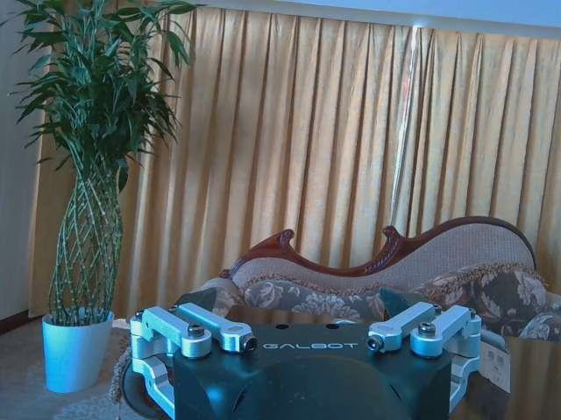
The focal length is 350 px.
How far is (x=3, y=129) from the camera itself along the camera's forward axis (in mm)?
2122

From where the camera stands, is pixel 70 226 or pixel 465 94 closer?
pixel 70 226

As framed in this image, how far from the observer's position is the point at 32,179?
93.79 inches

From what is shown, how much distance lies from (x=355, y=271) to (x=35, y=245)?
2219 millimetres

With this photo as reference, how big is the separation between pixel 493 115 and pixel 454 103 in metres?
0.289

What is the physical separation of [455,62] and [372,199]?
3.728ft

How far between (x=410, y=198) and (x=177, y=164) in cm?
165.1

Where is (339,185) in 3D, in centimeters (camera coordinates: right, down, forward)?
(40.0, -20.5, 240.8)

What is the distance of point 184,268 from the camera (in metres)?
2.456

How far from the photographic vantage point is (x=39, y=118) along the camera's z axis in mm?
2324

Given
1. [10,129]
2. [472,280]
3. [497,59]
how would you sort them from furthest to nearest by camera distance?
[497,59], [10,129], [472,280]

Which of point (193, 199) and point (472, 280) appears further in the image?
point (193, 199)

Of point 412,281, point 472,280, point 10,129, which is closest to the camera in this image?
point 472,280

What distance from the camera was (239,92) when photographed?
241.1cm

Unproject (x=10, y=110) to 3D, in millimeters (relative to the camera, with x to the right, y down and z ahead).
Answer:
(-1713, -655, 2155)

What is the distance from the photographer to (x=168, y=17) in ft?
7.714

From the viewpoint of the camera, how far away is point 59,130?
5.636 ft

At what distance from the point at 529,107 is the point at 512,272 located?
4.752 ft

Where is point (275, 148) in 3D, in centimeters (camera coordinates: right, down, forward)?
(-4.6, -46.5, 242.2)

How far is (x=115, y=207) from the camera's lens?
1.784 meters

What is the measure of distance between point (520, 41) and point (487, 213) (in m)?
1.228

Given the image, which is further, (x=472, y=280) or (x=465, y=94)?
(x=465, y=94)

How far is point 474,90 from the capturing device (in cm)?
241.2
